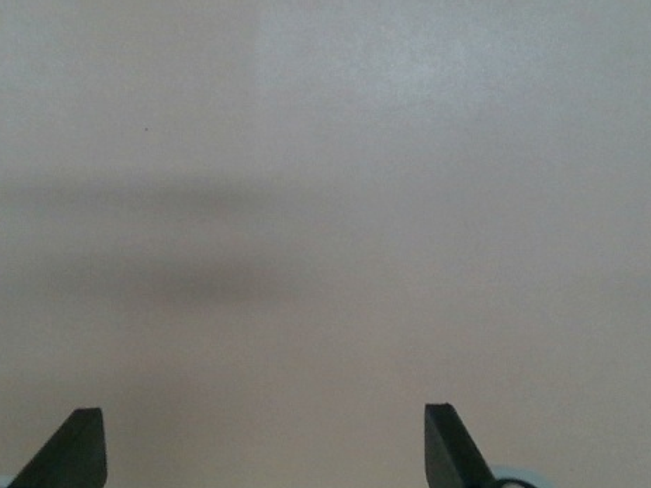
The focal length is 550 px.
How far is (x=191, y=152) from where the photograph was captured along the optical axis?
21.55 inches

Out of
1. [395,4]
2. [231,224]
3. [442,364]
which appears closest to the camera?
[395,4]

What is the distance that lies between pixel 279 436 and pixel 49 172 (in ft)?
1.253

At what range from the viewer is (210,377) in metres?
0.607

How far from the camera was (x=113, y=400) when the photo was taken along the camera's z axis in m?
0.612

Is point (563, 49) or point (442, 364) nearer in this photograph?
point (563, 49)

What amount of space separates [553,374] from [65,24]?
2.069 ft

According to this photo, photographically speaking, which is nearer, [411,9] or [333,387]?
[411,9]

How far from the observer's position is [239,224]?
567 millimetres

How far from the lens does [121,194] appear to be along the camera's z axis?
0.556 m

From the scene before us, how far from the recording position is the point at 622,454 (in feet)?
2.103

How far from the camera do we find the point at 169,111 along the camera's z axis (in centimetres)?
53.7

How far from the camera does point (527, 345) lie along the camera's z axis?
23.88 inches

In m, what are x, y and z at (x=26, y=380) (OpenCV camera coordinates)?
(-0.337, 0.153, 0.604)

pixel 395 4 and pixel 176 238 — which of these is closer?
pixel 395 4

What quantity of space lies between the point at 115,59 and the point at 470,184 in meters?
0.380

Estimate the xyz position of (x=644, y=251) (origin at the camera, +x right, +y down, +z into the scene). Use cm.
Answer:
(33.5, 0.7, 58.4)

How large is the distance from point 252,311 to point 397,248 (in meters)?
0.169

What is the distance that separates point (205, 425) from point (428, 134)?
0.403 meters

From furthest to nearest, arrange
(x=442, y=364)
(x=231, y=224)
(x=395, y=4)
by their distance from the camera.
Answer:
1. (x=442, y=364)
2. (x=231, y=224)
3. (x=395, y=4)

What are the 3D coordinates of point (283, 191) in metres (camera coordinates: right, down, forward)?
(-0.044, -0.054, 0.560)

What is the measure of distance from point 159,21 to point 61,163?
178mm

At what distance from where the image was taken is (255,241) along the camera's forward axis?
57.1cm
